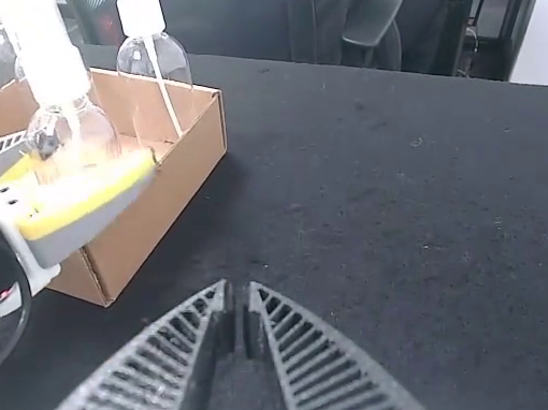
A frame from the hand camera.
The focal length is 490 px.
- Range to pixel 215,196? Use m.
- 0.308 m
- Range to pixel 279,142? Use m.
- 0.344 m
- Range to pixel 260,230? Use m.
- 0.285 m
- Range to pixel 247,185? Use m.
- 0.313 m
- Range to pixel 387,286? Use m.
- 0.253 m
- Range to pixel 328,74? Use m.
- 0.407 m
